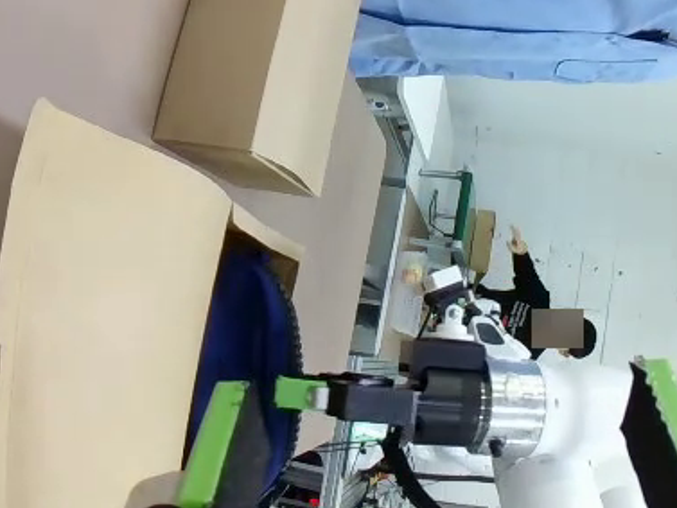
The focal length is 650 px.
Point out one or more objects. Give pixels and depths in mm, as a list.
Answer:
- pouch (245, 338): 535 mm
- shorter brown cardboard box (259, 35): 461 mm

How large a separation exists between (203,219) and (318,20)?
21.5 cm

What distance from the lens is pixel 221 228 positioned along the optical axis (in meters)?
0.438

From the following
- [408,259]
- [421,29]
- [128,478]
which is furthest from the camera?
[408,259]

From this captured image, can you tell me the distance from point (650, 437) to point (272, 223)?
0.665m

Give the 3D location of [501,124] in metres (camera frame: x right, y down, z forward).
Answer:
(0.937, -0.746, 3.623)

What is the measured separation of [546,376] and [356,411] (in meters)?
0.170

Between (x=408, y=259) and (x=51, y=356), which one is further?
(x=408, y=259)

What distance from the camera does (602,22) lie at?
761 mm

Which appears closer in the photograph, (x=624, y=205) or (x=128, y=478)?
(x=128, y=478)

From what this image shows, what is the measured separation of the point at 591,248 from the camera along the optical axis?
11.486 feet

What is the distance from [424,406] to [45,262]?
0.329 meters

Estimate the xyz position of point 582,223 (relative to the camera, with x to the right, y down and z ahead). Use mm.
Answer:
(1387, -167, 3527)

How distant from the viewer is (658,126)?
128.10 inches

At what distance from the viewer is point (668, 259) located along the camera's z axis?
3.417 meters

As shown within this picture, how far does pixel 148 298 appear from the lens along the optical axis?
1.188 ft

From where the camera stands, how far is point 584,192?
11.619 ft

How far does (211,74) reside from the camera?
18.42 inches
